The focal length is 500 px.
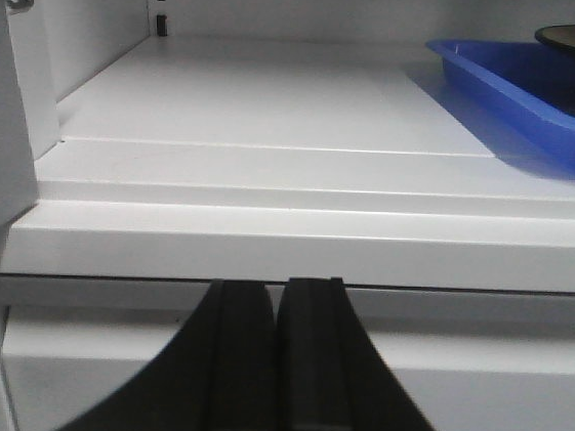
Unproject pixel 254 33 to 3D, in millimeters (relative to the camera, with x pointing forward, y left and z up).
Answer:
(603, 40, 222)

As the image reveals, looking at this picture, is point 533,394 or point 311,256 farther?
point 533,394

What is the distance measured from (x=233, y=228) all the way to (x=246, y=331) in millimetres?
128

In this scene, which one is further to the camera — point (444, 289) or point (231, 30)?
point (231, 30)

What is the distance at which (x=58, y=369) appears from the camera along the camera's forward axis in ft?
0.80

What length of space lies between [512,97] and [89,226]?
0.24 metres

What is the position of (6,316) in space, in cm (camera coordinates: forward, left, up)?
(23.6, 13.0, -4.7)

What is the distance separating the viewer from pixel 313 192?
23.7 cm

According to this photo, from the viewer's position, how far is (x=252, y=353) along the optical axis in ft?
0.29

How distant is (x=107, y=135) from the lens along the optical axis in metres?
0.29

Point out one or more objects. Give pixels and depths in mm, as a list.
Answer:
- tray (516, 95): 297 mm

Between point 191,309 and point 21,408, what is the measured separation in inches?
4.09

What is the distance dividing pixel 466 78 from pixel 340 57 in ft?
0.58

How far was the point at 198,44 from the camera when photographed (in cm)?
56.7

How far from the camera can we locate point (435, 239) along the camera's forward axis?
0.22 metres

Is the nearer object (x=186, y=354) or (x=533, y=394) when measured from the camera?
(x=186, y=354)

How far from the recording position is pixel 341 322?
9.6 centimetres

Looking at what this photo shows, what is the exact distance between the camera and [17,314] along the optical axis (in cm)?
23.7
